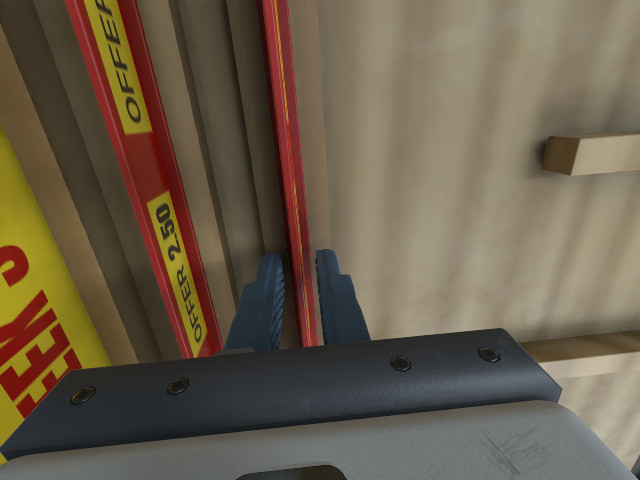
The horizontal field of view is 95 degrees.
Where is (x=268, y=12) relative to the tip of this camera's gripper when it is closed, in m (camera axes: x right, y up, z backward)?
(-0.007, 0.094, 0.060)

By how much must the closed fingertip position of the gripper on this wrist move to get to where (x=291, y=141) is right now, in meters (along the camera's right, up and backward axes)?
(-0.003, 0.066, 0.011)

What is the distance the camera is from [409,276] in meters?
0.208

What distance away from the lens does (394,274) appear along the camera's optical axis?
207mm

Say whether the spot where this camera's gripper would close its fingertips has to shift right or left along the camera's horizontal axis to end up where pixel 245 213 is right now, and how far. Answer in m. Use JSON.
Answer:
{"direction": "left", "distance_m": 0.035}

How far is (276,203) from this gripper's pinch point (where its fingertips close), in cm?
3.8

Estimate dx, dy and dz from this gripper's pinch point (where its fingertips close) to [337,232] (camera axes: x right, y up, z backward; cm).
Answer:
(2.3, 2.0, -2.9)

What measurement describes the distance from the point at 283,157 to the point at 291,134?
0.035 metres

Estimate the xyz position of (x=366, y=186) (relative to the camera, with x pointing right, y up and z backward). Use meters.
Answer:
(0.029, 0.033, -0.181)

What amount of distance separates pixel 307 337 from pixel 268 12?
0.143 metres

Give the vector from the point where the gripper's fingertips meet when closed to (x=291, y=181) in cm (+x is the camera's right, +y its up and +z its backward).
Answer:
(-0.1, 4.0, 3.7)

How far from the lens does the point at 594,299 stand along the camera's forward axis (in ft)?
0.750

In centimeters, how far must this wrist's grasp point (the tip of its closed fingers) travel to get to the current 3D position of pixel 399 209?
7.6

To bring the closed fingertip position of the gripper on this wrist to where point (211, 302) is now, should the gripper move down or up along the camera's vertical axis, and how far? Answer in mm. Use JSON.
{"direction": "down", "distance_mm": 24}

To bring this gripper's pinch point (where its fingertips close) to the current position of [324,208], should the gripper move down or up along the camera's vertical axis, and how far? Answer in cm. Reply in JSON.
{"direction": "up", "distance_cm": 3.3}

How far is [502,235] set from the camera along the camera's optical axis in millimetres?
201

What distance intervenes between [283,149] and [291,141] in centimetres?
3.4

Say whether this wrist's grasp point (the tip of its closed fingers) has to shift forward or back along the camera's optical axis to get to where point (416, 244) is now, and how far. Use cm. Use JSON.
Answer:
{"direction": "forward", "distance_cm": 3.6}

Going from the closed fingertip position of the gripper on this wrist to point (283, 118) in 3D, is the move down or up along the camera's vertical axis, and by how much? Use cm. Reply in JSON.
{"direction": "up", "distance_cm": 6.3}

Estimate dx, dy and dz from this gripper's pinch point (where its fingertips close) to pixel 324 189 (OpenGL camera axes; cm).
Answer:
(1.4, 4.4, -0.3)
